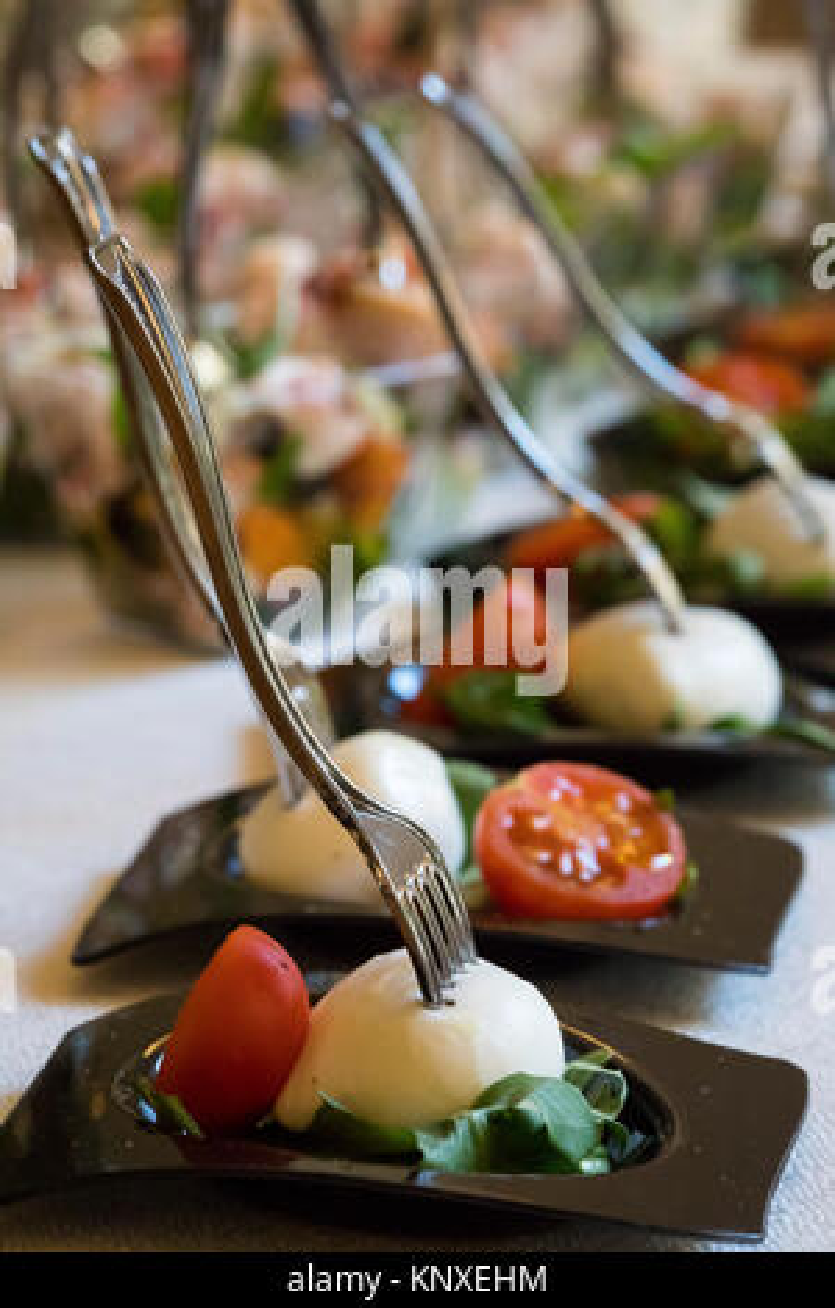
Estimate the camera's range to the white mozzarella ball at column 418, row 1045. 0.380 metres
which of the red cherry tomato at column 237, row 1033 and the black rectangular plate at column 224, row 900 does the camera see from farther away The black rectangular plate
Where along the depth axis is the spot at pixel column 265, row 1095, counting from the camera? 0.387 metres
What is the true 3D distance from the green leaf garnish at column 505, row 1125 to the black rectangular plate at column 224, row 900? 0.094 metres
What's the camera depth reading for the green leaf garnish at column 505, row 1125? 0.370 metres
